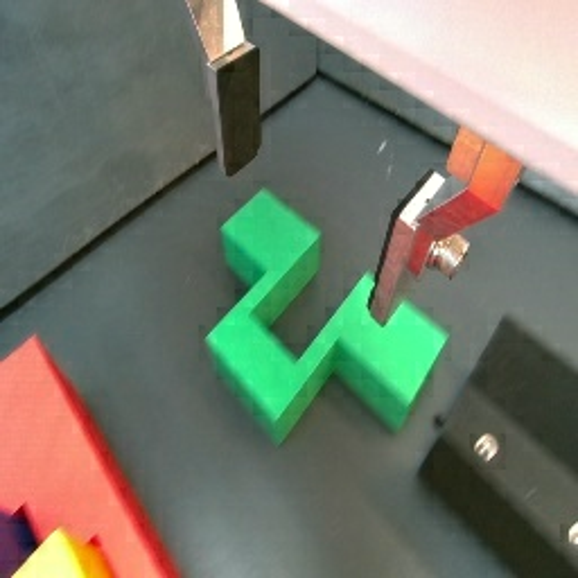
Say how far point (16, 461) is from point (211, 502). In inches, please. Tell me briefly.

The direct distance between point (16, 461) and point (211, 502) works out to 3.8 inches.

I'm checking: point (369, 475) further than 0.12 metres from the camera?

Yes.

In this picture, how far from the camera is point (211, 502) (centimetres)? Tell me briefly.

The range from the camera to point (211, 502) is 20.2 centimetres.

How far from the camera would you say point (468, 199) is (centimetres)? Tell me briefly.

The z-distance from the camera to point (468, 199) is 9.7 centimetres.

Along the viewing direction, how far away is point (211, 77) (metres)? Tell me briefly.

Measured from the camera, point (211, 77) is 0.152 metres away.

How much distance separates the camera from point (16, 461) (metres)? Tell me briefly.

The distance from the camera to point (16, 461) is 0.161 metres.

